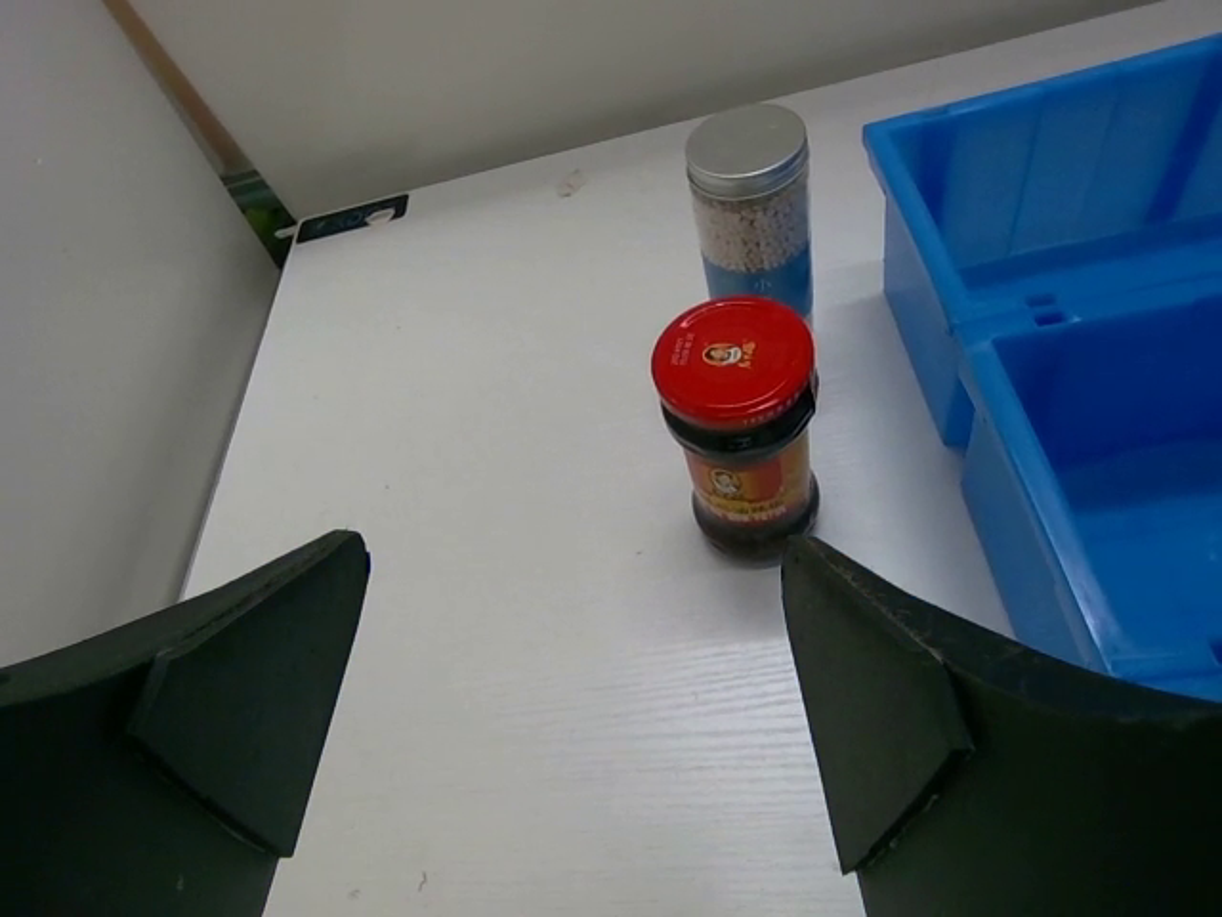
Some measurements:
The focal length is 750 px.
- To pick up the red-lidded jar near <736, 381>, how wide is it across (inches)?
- About 2.2 in.
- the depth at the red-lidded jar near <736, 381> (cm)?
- Close to 29.6 cm.
